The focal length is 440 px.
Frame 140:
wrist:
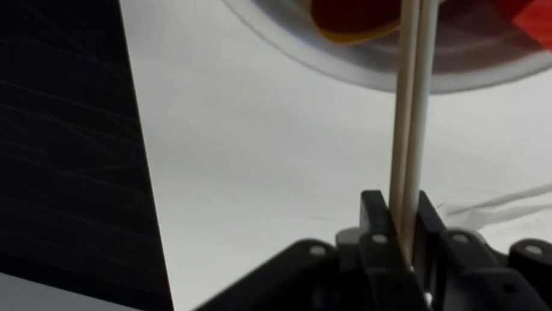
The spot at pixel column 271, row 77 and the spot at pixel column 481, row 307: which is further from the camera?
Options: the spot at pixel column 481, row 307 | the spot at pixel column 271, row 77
the spot at pixel column 271, row 77
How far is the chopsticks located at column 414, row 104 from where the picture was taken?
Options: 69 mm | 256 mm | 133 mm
133 mm
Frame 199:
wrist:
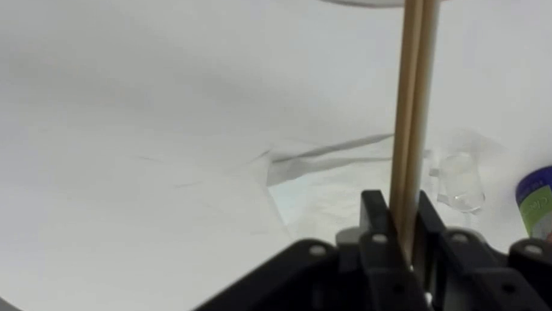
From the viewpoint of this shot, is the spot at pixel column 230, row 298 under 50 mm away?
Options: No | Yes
No
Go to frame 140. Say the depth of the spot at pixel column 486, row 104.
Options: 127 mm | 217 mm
217 mm
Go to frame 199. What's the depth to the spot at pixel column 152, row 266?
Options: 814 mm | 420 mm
420 mm
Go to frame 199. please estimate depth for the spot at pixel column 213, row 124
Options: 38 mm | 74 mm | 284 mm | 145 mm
284 mm
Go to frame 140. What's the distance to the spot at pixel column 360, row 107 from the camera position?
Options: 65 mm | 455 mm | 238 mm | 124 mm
238 mm
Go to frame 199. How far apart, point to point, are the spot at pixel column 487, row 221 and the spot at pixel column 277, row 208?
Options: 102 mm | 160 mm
160 mm
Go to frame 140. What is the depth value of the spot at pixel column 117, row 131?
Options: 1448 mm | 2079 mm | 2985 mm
1448 mm
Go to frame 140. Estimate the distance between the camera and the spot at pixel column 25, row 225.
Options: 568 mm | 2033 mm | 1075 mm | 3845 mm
2033 mm
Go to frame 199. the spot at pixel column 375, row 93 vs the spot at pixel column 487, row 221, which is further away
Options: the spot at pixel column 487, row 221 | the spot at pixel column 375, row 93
the spot at pixel column 487, row 221
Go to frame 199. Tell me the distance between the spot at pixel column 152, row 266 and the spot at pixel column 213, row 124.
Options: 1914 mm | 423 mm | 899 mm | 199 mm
199 mm
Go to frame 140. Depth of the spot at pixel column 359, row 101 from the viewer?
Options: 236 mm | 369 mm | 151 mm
236 mm
